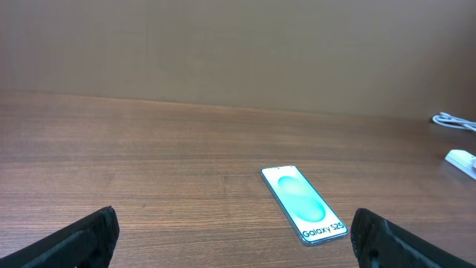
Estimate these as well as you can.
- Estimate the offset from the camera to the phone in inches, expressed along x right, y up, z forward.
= [4.1, -4.7, 12.5]
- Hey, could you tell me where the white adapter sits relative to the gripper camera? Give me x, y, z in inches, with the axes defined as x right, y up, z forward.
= [19.3, -2.0, 20.9]
